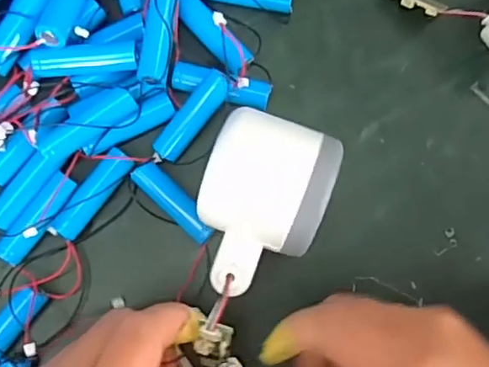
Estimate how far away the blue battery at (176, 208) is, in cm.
28.5
